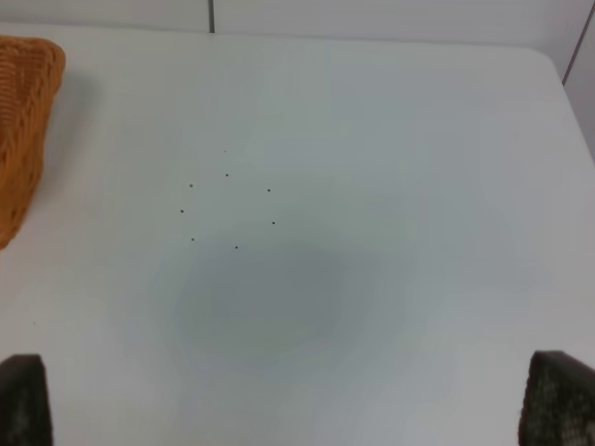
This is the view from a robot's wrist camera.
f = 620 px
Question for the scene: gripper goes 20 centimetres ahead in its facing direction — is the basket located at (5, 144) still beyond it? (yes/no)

Yes.

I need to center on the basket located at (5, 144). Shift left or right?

Left.

